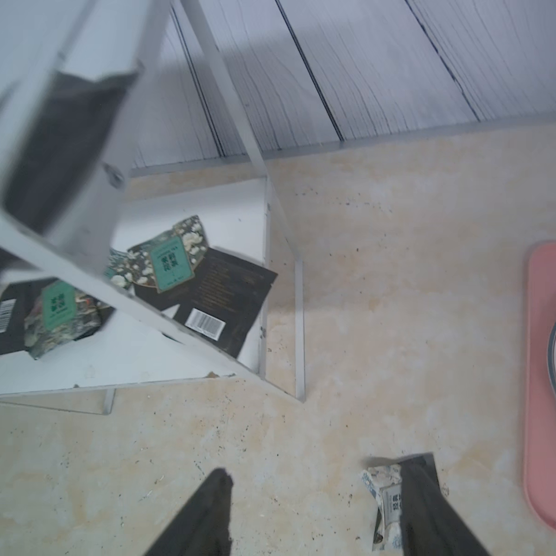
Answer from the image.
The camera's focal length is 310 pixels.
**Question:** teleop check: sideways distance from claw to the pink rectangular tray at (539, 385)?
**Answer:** right by 9.5 inches

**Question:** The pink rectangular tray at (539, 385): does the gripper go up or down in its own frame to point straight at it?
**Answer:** down

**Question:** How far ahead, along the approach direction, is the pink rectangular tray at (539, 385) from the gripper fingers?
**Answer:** 8.1 inches

